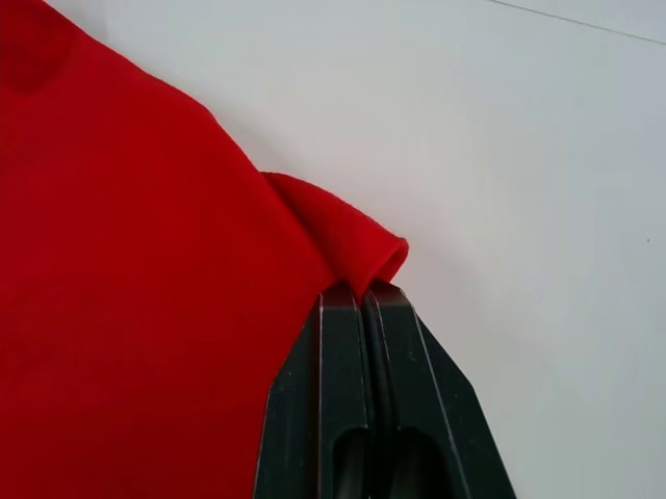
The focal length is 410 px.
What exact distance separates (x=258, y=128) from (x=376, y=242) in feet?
0.240

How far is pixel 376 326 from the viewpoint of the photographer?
0.230ft

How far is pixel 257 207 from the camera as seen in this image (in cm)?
11.8

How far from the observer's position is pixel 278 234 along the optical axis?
0.370ft

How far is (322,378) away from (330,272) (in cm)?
4.2

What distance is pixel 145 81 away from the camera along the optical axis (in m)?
0.155

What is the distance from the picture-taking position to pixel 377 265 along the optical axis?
3.46 inches

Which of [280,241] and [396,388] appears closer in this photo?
[396,388]

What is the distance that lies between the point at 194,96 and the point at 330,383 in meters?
0.133

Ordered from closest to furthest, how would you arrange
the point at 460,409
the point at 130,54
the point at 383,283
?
the point at 460,409
the point at 383,283
the point at 130,54

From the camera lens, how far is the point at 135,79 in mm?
156

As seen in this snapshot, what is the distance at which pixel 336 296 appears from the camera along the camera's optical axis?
0.079m

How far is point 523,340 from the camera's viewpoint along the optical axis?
0.349 ft

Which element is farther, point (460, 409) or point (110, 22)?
point (110, 22)

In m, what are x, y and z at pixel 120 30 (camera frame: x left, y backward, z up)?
(0.098, -0.185, 0.099)

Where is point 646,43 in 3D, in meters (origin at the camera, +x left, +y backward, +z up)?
(-0.119, -0.153, 0.078)

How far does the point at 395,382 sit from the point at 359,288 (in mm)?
27

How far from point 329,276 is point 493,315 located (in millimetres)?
46

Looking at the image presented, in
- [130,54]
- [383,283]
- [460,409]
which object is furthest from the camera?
[130,54]

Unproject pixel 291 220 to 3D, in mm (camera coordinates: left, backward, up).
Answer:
(12, -113, 7)

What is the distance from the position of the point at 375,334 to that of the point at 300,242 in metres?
0.046

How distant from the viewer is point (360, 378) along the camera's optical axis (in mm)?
61

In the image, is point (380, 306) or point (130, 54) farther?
point (130, 54)
